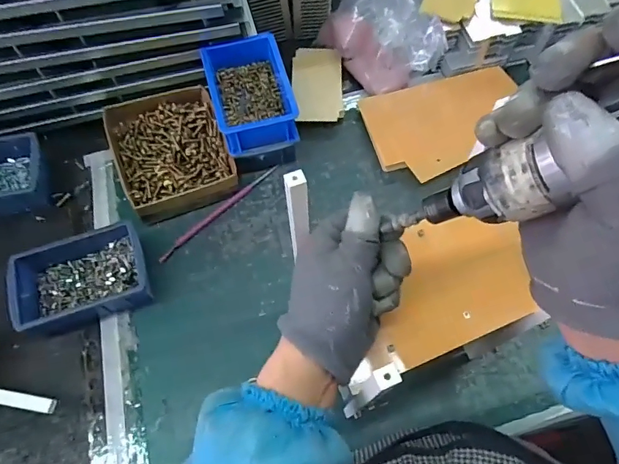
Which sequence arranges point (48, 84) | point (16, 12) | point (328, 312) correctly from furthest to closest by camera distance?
1. point (48, 84)
2. point (16, 12)
3. point (328, 312)

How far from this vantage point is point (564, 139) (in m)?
0.166

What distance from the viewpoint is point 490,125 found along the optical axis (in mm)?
205

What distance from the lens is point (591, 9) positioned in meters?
0.651

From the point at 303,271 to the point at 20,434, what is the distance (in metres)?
0.401

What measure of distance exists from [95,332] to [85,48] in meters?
0.363

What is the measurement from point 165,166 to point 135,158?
0.166ft

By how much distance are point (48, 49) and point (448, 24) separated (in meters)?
0.539

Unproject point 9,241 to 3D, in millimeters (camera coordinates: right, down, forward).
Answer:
(-388, 12, 596)

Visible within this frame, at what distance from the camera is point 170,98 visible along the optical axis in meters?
0.656

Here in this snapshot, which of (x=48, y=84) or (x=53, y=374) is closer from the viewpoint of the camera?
(x=53, y=374)

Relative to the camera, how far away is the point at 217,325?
0.548m

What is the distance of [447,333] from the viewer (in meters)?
0.479

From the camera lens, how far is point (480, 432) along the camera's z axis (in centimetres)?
39.0

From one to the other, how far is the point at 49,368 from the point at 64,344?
29mm

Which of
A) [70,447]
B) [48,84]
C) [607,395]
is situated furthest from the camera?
[48,84]

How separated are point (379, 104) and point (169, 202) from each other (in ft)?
1.082

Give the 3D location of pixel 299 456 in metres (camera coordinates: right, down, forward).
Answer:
(-0.006, 0.127, 0.254)

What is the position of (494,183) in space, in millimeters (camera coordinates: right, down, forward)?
(89, -23, 211)

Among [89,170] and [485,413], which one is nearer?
[485,413]

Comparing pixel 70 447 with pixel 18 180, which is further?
pixel 18 180

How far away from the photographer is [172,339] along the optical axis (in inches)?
20.89

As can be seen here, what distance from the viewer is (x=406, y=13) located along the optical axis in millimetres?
635
